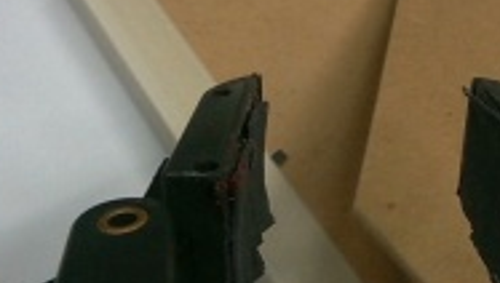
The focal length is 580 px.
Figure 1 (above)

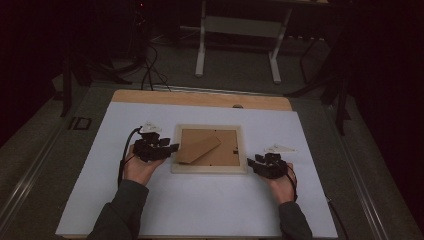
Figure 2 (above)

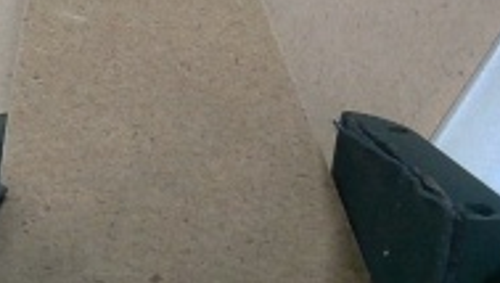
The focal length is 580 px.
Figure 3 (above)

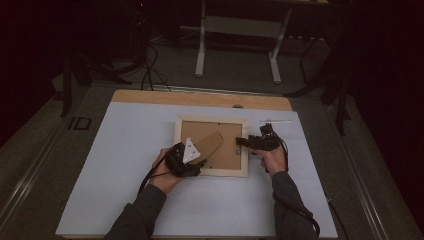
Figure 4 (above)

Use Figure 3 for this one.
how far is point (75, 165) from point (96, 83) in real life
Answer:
~1.9 cm
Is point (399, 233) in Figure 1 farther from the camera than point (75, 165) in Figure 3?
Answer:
yes
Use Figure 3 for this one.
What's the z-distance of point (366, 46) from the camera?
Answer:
~19.4 cm
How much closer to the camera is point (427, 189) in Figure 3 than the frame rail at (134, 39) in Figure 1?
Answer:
12.7 cm
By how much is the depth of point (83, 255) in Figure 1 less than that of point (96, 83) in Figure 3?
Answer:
3.0 cm
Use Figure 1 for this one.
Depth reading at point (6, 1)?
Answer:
~23.2 cm
